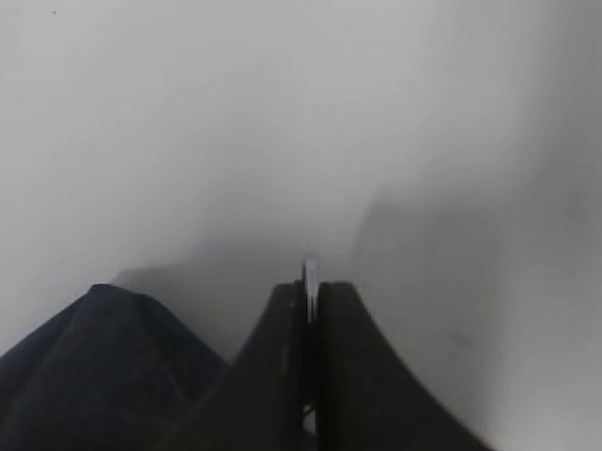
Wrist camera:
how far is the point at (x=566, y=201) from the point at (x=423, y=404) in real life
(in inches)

3.7 in

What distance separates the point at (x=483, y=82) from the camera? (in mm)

164 mm

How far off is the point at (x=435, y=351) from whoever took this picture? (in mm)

166 mm

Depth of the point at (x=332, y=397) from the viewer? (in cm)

8.8 cm

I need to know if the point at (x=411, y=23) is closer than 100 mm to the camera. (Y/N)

N

